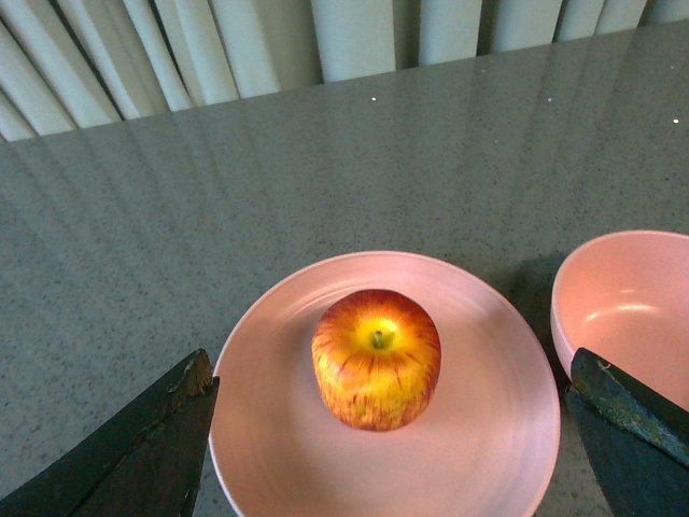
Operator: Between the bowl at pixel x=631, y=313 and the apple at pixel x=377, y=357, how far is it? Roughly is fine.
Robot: 7in
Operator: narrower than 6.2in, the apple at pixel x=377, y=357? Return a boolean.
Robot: True
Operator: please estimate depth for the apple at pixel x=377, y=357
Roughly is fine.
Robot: 8in
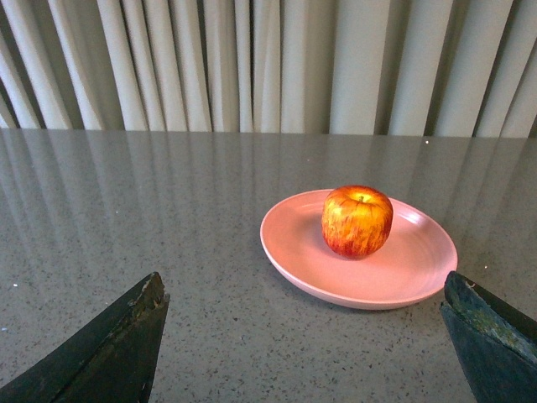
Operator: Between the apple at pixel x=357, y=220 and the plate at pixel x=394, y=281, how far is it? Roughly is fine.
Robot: 3in
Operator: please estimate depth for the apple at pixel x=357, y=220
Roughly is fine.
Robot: 12in
